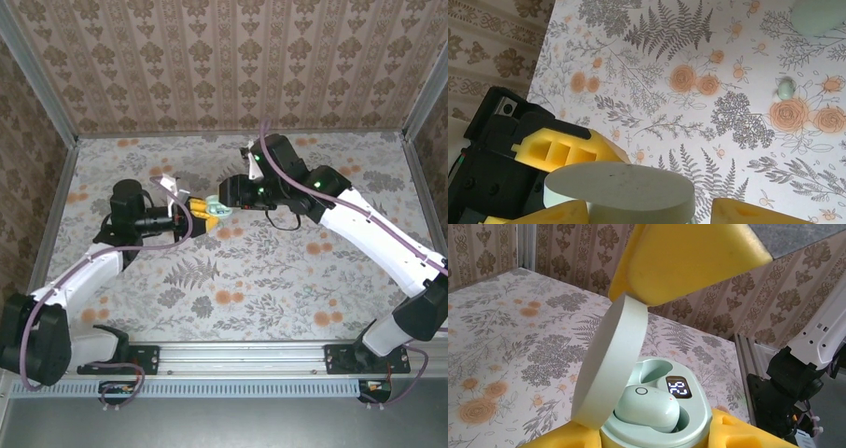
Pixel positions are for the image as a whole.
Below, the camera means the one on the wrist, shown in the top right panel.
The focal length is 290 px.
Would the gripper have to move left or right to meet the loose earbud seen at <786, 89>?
right
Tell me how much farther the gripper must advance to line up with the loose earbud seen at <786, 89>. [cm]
23.0 centimeters
